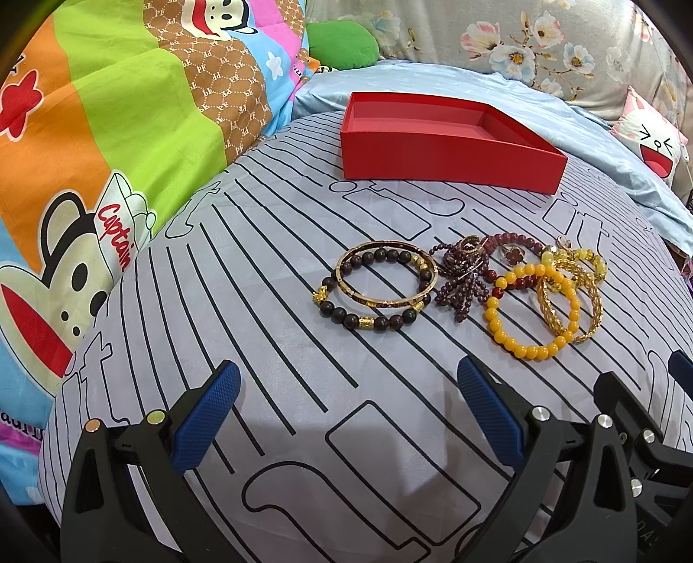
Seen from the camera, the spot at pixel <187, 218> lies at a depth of 220 mm.
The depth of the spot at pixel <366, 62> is 791 mm.
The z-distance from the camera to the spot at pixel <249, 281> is 166 mm.
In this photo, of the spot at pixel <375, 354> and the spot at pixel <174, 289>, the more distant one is the spot at pixel <174, 289>.
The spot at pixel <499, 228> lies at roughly 188 mm from the camera.
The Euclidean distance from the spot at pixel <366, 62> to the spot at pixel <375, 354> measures 1125 mm.
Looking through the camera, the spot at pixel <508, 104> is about 437 mm away.
